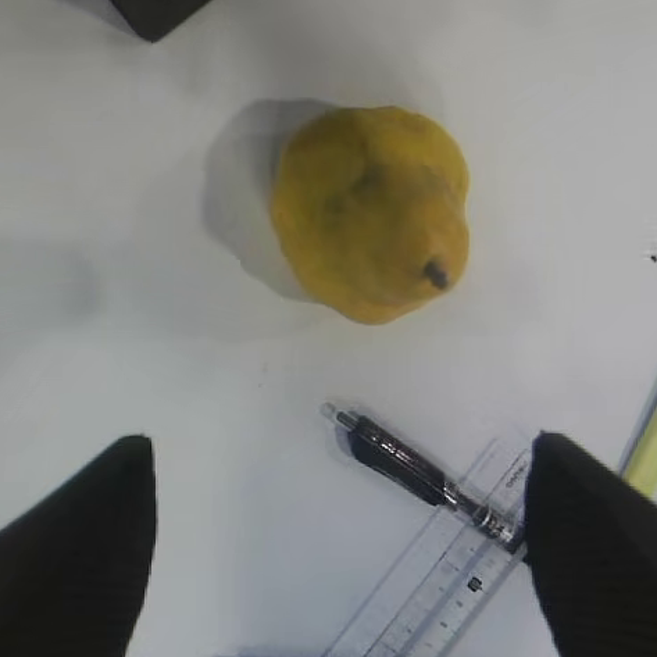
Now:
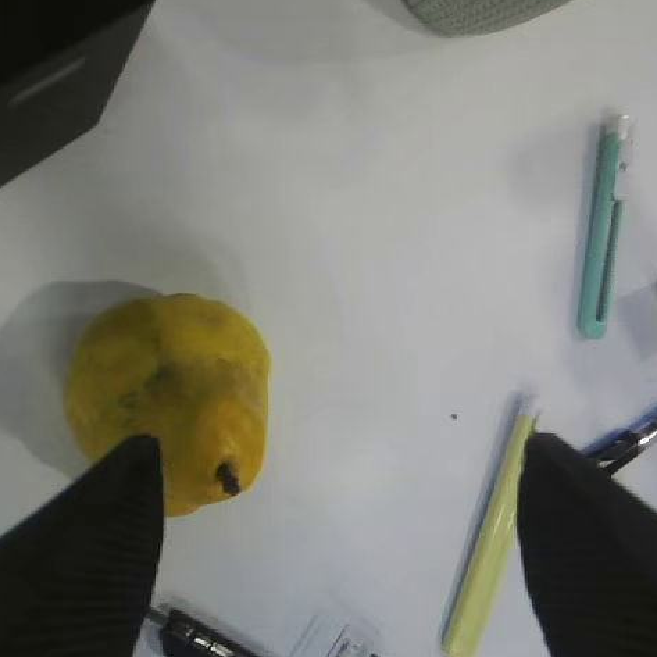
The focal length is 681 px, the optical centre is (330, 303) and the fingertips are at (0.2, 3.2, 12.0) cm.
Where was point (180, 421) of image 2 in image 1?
[386, 222]
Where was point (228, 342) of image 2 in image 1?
[431, 150]
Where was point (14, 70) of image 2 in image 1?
out of view
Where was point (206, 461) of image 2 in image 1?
[415, 256]
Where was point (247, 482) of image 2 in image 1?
[453, 281]
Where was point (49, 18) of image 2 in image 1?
out of view
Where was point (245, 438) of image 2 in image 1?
[451, 239]
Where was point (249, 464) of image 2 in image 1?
[455, 264]
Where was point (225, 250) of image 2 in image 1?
[422, 69]
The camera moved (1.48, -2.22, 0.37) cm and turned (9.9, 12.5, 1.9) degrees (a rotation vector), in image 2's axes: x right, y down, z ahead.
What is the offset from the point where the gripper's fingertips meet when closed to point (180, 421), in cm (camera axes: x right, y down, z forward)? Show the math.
Match in image 1: (386, 222)
Lens distortion: small
Corrected for the turn = (386, 222) rotated by (-9.9, -12.5, -1.9) degrees = (236, 341)
Parallax in y = 341 − 421 = -80 px
Pixels from centre = 341 − 303 = 38 px
Depth = (focal length × move down − pixels from centre × move ahead) ÷ parallax = (681 × (-2.22) − 38 × 0.37) ÷ (-80) = (-1511.82 − 14.06) ÷ (-80) = -1525.88 ÷ (-80) = 19.1 cm
Right of the camera = (x − centre x) × depth ÷ focal length = (180 − 330) × 19.1 ÷ 681 = -4.2 cm
Down from the camera = (y − centre y) × depth ÷ focal length = (421 − 303) × 19.1 ÷ 681 = 3.3 cm
Offset = (right, down, depth) − fingertips = (-4.2, 3.3, 19.1) − (0.2, 3.2, 12.0) = (-4.4, 0.1, 7.1) cm
Between the fingers? no
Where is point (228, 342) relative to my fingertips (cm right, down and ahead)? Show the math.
Match in image 1: (431, 150)
Lens distortion: small
Corrected for the turn = (431, 150) rotated by (-9.9, -12.5, -1.9) degrees = (278, 271)
Parallax in y = 271 − 342 = -71 px
Pixels from centre = 271 − 303 = -32 px
Depth = (focal length × move down − pixels from centre × move ahead) ÷ parallax = (681 × (-2.22) − (-32) × 0.37) ÷ (-71) = (-1511.82 − (-11.84)) ÷ (-71) = -1499.98 ÷ (-71) = 21.1 cm
Right of the camera = (x − centre x) × depth ÷ focal length = (228 − 330) × 21.1 ÷ 681 = -3.2 cm
Down from the camera = (y − centre y) × depth ÷ focal length = (342 − 303) × 21.1 ÷ 681 = 1.2 cm
Offset = (right, down, depth) − fingertips = (-3.2, 1.2, 21.1) − (0.2, 3.2, 12.0) = (-3.4, -2.0, 9.1) cm
Between the fingers? no
